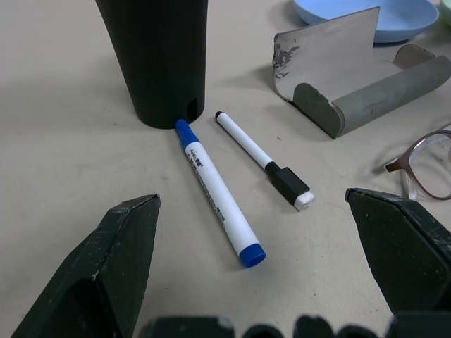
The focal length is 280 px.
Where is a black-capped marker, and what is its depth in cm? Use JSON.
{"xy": [261, 160], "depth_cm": 18.4}
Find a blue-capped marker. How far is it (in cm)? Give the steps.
Pixel: (218, 203)
Edges: (208, 197), (226, 187)
Apparent size = √((226 - 208)² + (197 - 187)²) = 21 px
True size ≈ 1.2 cm
Distance from the camera = focal length · true size / apparent size = 280 · 1.2 / 21 = 16.0 cm
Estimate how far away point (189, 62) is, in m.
0.18
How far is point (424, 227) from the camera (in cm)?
6.7
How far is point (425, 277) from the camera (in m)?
0.07
